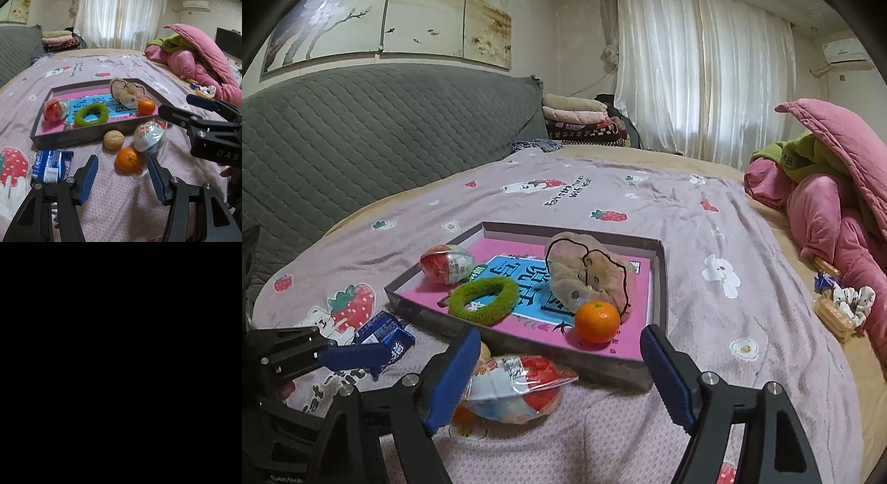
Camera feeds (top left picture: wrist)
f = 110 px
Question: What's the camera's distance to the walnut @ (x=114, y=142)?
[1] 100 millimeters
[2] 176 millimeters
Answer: 2

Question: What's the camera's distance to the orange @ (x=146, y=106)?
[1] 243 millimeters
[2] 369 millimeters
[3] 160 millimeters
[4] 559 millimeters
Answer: 1

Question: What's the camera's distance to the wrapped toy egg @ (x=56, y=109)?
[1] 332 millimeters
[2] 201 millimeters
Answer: 2

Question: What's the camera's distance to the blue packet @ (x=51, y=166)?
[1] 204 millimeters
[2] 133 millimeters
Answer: 2

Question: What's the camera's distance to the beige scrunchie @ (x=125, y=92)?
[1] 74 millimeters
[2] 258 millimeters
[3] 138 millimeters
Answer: 2

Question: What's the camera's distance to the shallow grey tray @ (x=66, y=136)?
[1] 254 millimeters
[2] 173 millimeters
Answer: 2

